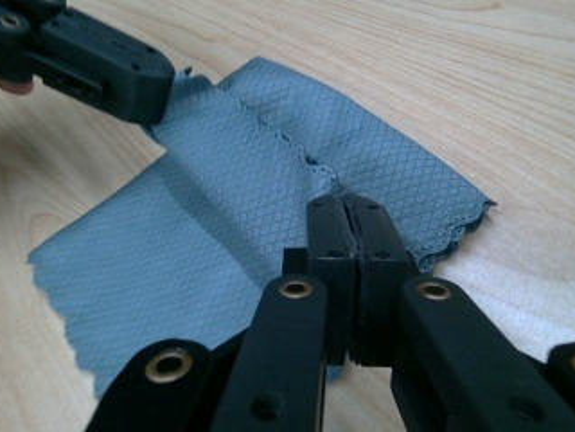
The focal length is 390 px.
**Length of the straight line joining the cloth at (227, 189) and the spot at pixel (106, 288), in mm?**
71

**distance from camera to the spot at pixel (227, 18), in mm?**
238

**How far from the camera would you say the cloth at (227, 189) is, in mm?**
118

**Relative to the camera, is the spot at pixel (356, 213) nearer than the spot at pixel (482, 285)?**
Yes.

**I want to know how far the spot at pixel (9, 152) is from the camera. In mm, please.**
218

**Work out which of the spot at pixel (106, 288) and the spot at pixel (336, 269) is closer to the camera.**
spot at pixel (336, 269)

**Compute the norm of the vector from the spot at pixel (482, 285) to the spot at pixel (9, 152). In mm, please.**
239

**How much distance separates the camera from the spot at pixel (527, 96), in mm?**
151

